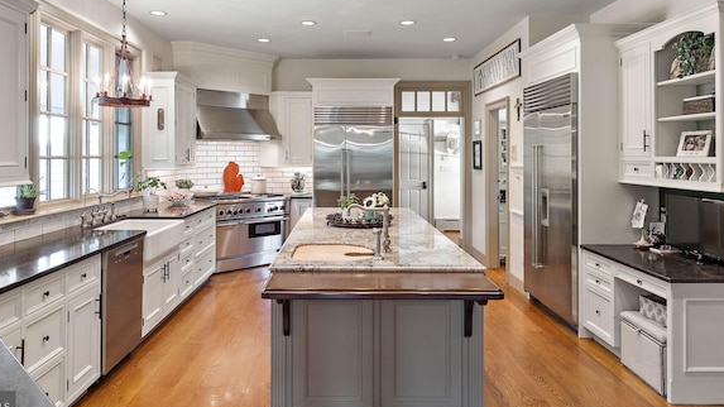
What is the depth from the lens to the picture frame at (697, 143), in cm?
341.0
